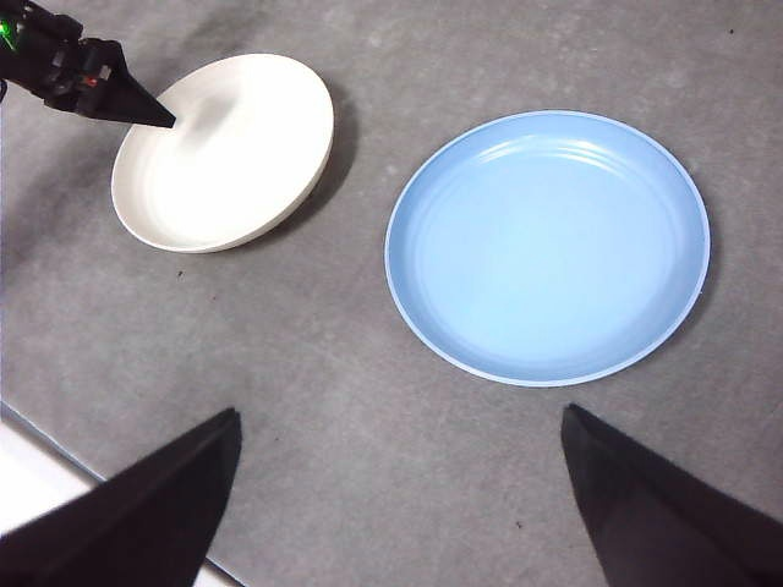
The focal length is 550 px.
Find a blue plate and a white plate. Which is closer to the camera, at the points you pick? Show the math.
Blue plate: pixel (547, 239), depth ≈ 37.4 cm
White plate: pixel (200, 186), depth ≈ 46.8 cm
Depths: 37.4 < 46.8
Closer to the camera: blue plate
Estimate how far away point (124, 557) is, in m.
0.08
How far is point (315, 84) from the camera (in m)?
0.45
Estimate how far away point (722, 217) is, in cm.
35.6
